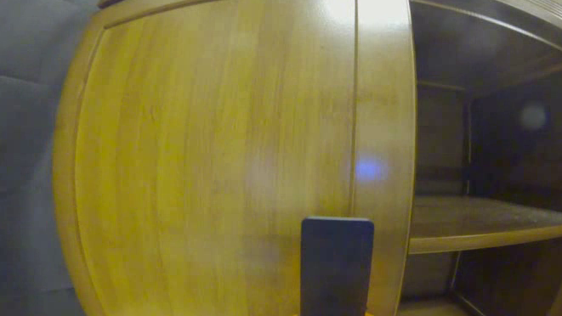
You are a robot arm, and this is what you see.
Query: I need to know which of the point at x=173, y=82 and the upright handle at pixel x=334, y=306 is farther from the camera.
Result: point at x=173, y=82
